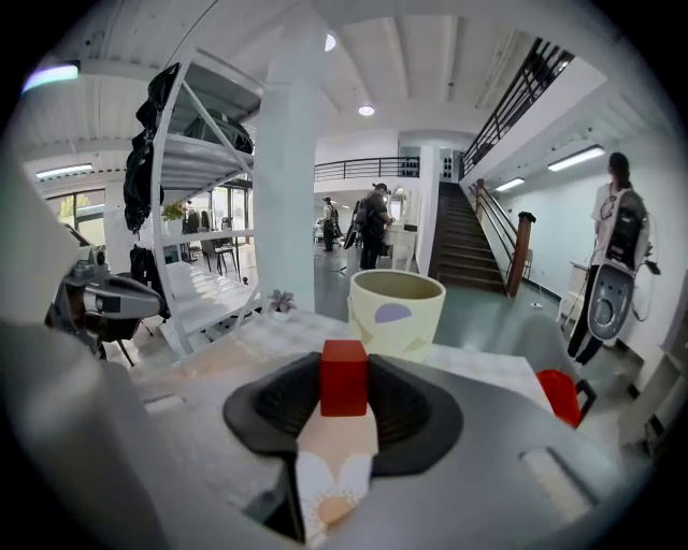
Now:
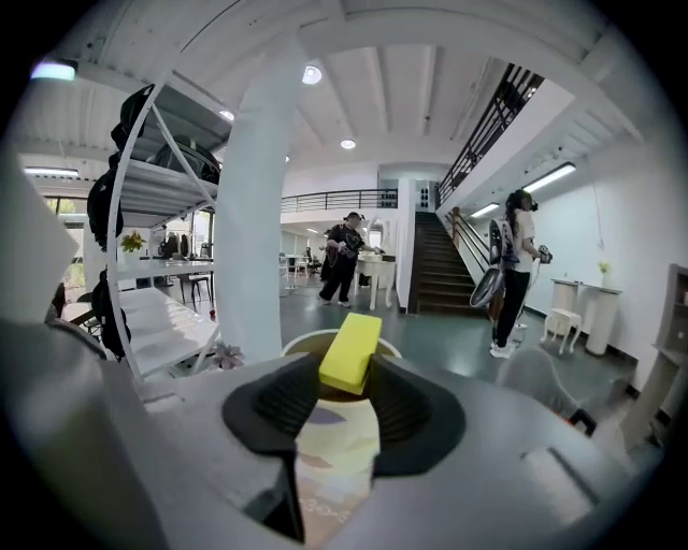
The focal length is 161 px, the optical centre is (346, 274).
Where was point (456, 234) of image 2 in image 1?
[479, 207]
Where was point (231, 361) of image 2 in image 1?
[288, 304]
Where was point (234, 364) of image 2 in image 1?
[290, 306]
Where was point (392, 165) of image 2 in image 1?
[413, 132]
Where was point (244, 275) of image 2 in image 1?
[285, 238]
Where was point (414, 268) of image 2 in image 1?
[435, 239]
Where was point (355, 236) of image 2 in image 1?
[377, 205]
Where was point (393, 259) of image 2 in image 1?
[415, 229]
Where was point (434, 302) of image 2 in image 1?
[454, 274]
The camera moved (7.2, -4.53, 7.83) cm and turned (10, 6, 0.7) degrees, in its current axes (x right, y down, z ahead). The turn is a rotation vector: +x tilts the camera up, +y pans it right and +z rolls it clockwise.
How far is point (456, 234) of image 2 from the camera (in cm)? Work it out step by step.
In image 1: (479, 207)
Lens distortion: too large to triangulate
Depth by eye ≈ 361.9 cm
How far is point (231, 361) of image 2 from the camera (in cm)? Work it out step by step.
In image 1: (288, 304)
Lens distortion: too large to triangulate
Depth by eye ≈ 32.3 cm
